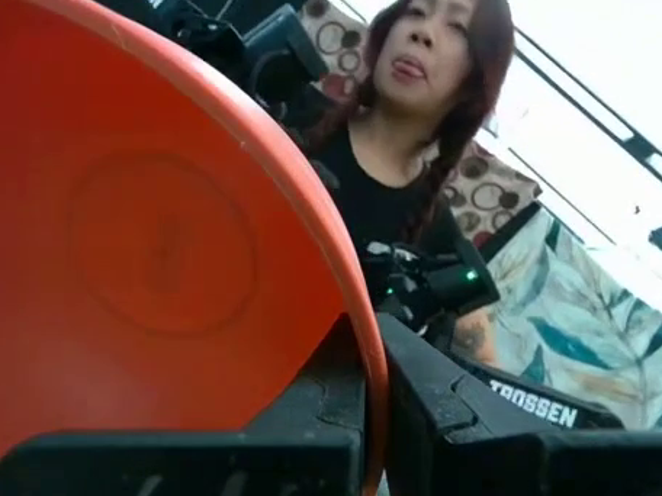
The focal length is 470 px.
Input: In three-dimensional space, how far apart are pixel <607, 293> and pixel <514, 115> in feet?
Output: 3.4
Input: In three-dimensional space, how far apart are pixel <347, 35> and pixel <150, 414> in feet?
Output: 6.4
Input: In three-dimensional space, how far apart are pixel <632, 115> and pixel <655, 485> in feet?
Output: 8.4
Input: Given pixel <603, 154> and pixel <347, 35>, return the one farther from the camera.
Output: pixel <603, 154>
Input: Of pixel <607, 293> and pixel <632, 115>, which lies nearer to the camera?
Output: pixel <607, 293>
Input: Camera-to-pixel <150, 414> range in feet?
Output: 0.5
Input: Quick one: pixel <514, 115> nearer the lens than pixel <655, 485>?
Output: no
